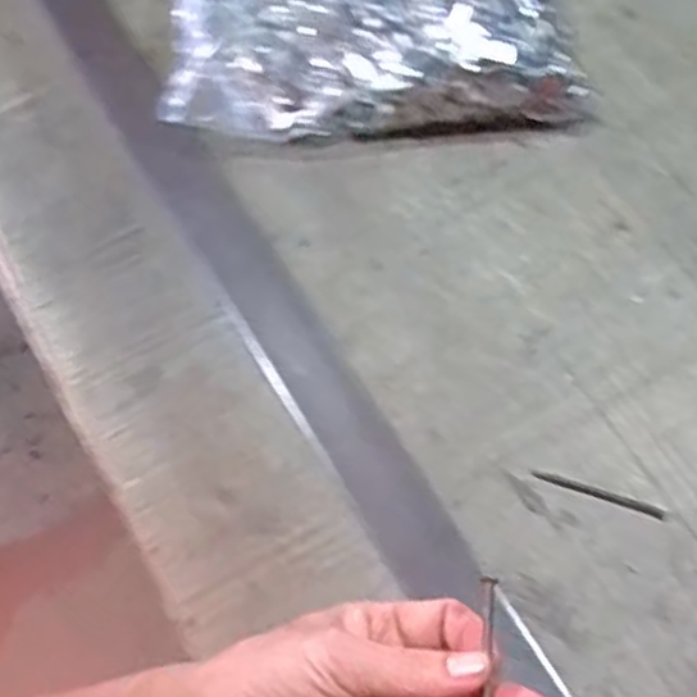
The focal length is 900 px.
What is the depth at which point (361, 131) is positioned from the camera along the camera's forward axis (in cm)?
64.4

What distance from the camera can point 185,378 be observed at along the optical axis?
22.76 inches

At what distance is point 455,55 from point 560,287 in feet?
0.562

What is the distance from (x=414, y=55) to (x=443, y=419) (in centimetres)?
25.0

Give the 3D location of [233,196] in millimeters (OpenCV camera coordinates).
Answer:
(-80, -105, 637)

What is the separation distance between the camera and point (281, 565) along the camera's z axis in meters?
0.521

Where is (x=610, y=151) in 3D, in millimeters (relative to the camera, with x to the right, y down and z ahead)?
(182, -136, 641)

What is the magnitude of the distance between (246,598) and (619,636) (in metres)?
0.211

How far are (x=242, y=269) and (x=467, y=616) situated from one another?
0.301 metres

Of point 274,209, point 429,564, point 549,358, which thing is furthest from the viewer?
point 274,209

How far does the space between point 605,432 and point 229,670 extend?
11.51 inches

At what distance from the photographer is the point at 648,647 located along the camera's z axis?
0.494 m

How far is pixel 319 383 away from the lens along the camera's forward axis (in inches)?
22.64

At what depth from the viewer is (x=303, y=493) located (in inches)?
21.32

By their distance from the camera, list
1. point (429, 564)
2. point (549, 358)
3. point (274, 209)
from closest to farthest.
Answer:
point (429, 564) → point (549, 358) → point (274, 209)

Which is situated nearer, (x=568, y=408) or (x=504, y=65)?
(x=568, y=408)

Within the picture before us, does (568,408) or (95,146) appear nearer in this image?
(568,408)

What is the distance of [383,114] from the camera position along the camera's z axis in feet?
2.090

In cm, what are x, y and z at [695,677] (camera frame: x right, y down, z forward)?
(19.0, 18.0, 48.6)

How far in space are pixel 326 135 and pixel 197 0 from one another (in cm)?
12.2

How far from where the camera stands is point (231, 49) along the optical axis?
0.643 metres

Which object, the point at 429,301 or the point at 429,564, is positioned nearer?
the point at 429,564

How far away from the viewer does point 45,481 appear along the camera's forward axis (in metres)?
1.407
